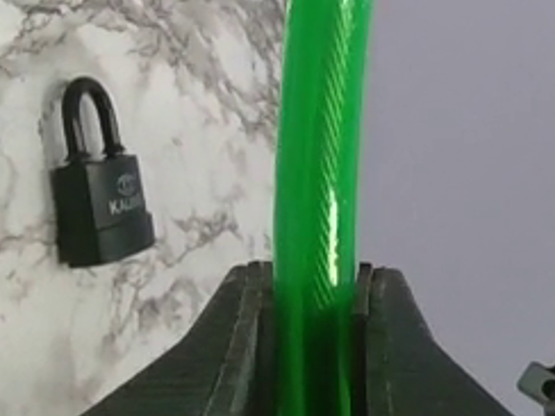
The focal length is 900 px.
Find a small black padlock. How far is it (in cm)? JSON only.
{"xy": [105, 221], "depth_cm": 41.4}
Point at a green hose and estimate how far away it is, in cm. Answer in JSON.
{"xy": [317, 185], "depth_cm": 11.9}
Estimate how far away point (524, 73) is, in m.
0.781
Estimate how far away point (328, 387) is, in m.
0.119
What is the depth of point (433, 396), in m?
0.089
